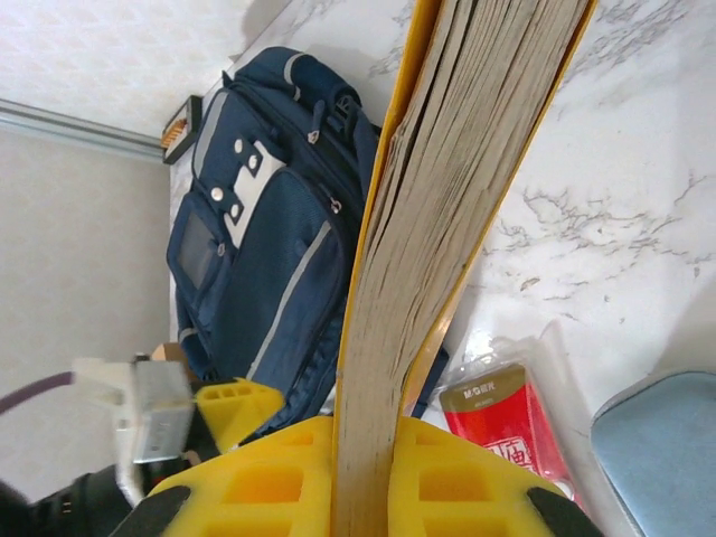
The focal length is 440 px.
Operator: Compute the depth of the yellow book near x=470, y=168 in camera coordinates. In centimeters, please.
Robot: 7.4 centimeters.
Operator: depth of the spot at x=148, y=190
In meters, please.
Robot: 0.886 meters.
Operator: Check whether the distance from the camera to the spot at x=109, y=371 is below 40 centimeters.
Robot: Yes.
